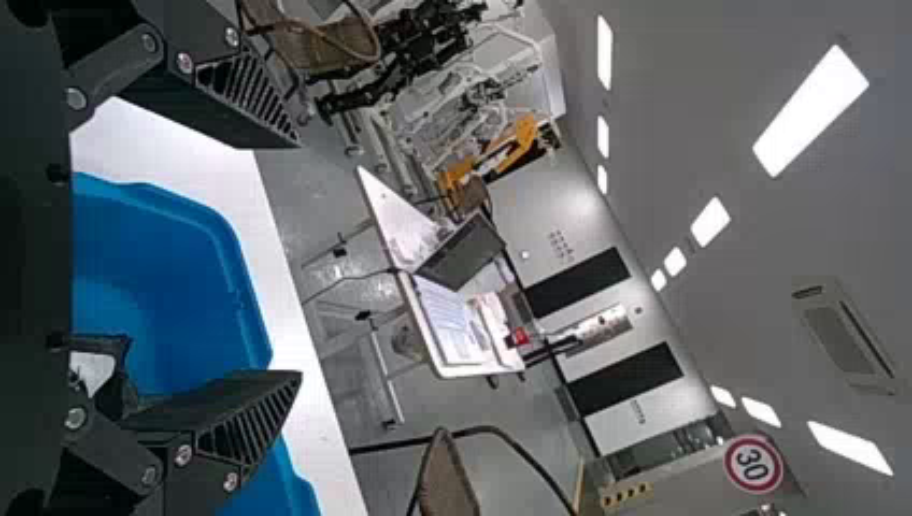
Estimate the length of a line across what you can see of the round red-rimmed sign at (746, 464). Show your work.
True size ≈ 44.8 cm
Endpoints: (725, 464), (781, 464)
Apparent size = 781 − 725 = 56 px
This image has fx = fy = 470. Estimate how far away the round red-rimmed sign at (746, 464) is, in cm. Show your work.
Distance = focal length × true size ÷ apparent size = 470 × 44.8 ÷ 56 = 376.0 cm
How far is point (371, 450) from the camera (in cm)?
171.7
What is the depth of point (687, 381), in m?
8.436
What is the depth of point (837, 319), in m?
3.387
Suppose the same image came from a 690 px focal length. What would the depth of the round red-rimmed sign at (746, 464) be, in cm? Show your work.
Distance = focal length × true size ÷ apparent size = 690 × 44.8 ÷ 56 = 552.0 cm
